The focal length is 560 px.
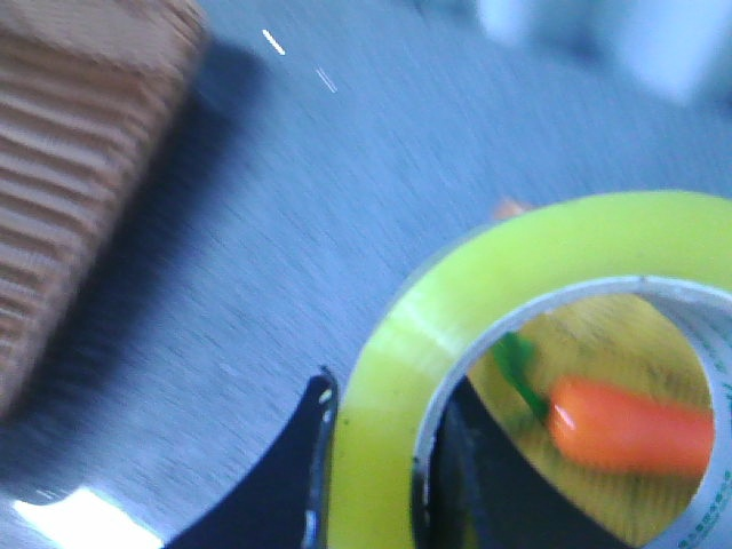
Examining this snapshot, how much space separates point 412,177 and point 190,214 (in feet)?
0.549

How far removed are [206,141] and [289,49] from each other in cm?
11.0

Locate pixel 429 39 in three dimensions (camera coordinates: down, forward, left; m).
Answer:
(-0.185, 0.473, -0.056)

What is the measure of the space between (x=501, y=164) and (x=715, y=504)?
1.090 feet

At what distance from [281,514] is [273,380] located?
30.0 cm

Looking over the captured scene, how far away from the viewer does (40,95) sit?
447mm

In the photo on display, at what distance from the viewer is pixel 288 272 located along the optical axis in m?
0.396

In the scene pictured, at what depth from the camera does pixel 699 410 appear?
1.026ft

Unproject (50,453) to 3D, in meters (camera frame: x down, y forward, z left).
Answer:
(0.120, 0.356, 0.195)

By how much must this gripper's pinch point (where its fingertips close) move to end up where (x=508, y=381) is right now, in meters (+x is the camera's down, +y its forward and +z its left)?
(0.038, 0.210, -0.081)

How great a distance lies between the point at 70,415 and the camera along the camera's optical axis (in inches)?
14.35

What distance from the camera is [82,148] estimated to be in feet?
1.401

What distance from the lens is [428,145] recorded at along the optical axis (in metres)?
0.432

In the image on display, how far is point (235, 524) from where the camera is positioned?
0.066 metres

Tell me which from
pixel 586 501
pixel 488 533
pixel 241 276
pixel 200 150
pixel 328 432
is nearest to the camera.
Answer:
pixel 488 533

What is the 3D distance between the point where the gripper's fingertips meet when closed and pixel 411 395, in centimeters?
3.3

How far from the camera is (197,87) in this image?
0.466 meters

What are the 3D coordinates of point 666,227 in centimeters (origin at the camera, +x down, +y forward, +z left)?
(-0.5, 8.3, -4.4)

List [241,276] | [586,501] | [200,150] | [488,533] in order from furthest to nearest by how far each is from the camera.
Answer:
[200,150]
[241,276]
[586,501]
[488,533]

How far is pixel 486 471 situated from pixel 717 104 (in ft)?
1.430

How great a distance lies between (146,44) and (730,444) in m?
0.439

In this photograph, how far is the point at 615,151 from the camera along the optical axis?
424 millimetres

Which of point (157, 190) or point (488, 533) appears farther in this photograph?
point (157, 190)

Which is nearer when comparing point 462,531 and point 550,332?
point 462,531

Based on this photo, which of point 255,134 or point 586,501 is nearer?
point 586,501

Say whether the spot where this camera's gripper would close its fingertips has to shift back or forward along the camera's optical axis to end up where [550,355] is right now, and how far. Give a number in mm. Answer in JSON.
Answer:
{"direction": "forward", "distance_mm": 224}

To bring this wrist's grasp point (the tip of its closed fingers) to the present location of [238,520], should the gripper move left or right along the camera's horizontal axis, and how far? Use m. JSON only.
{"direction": "left", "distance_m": 0.018}
